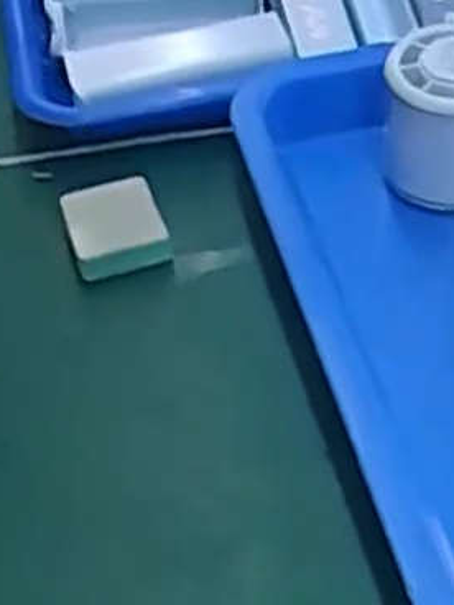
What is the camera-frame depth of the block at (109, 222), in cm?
44.9
